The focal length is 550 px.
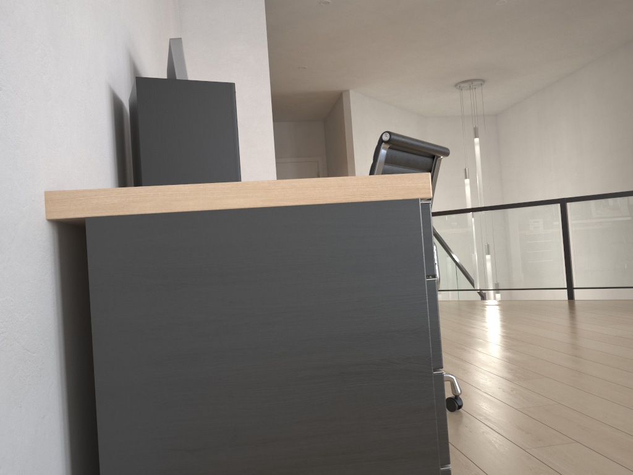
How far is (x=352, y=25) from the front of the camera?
5.06 meters

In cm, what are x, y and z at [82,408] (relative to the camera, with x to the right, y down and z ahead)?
(-40, 29, 93)

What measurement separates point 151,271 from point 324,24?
4625 millimetres

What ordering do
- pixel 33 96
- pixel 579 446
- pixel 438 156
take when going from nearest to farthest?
pixel 33 96 → pixel 579 446 → pixel 438 156

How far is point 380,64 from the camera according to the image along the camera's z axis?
6187mm

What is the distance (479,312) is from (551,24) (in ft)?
9.57

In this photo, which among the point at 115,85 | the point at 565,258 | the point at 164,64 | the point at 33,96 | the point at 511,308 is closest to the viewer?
the point at 33,96

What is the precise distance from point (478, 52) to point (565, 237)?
223cm

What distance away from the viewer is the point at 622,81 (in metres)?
6.16

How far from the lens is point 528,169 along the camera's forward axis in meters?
8.19

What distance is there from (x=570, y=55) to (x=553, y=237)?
235 centimetres

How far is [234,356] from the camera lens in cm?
84

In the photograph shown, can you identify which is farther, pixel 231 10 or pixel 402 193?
pixel 231 10

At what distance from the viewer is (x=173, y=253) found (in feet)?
2.73

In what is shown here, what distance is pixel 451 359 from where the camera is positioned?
3003 millimetres

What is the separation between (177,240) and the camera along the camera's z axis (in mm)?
833

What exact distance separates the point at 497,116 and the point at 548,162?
5.40 ft

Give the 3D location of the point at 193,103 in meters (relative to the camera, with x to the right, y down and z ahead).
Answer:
(-0.30, -0.33, 1.35)

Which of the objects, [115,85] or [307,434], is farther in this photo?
[115,85]

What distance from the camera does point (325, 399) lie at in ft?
2.81

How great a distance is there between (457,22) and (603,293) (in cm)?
381

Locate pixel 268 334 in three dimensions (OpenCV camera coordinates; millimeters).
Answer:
(-74, 150, 848)

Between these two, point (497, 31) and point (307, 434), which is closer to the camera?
point (307, 434)
